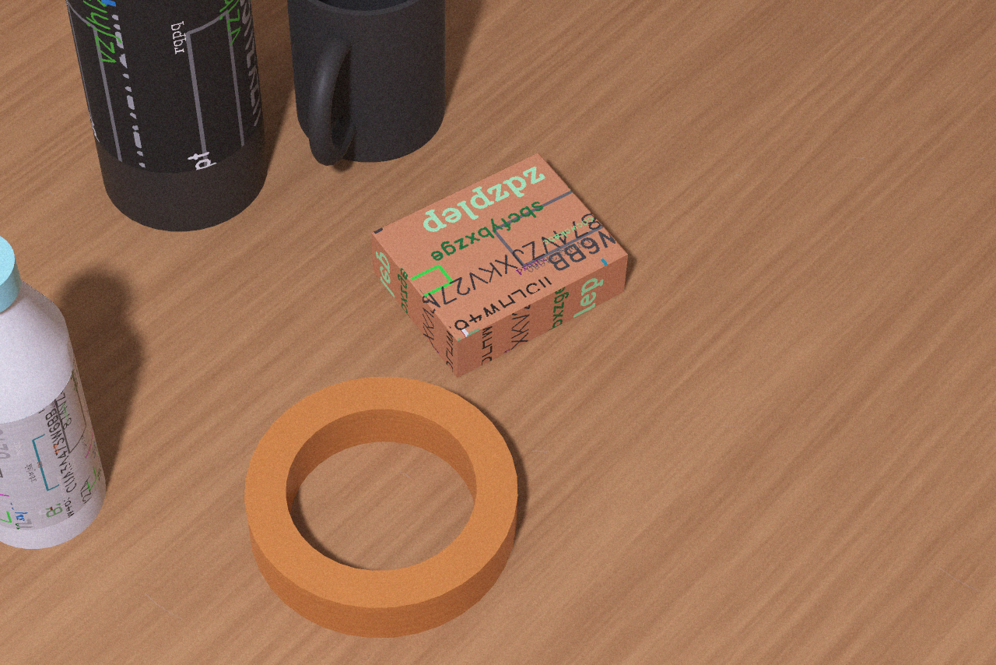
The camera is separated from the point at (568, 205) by 885 millimeters.
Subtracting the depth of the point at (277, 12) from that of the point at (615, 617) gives -199 millimeters.
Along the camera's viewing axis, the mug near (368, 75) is 889 millimeters out.
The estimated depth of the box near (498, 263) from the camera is 864 millimeters.
